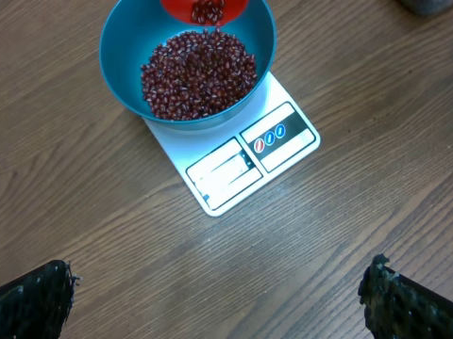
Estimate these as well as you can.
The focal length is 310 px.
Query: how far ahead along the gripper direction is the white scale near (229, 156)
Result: Around 24.3 centimetres to go.
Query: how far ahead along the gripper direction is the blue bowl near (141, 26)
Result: Around 29.7 centimetres to go.
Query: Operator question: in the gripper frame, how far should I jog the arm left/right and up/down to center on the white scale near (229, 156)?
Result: Move the gripper 1.0 centimetres right and 6.5 centimetres down.
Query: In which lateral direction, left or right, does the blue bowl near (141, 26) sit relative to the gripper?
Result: For the blue bowl near (141, 26), it's left.
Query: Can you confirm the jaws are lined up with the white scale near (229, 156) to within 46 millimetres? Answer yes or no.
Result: No.
